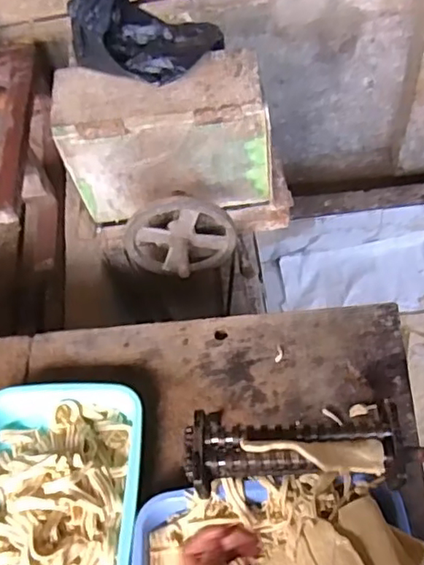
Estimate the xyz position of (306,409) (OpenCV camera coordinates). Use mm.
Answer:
(126, 171, 721)

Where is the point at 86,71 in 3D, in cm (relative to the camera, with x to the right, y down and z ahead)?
(-20.3, -33.8, 105.6)

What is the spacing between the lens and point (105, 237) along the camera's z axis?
1.197m

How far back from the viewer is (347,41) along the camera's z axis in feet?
5.884

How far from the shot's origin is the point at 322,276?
5.948 ft

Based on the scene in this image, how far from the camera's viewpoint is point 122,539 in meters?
0.637

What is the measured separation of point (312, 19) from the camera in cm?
174.0

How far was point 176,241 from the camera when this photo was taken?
1.087m

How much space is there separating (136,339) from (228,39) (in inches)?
45.12

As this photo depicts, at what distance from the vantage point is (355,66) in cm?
184.6

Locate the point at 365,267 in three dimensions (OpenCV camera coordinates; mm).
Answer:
(492, -34, 1794)

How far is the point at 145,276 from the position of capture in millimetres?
1254

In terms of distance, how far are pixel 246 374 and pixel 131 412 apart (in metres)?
0.161

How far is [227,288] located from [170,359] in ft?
1.594

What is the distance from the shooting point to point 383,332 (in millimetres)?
771

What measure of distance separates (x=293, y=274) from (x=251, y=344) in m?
1.064

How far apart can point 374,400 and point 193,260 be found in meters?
0.538
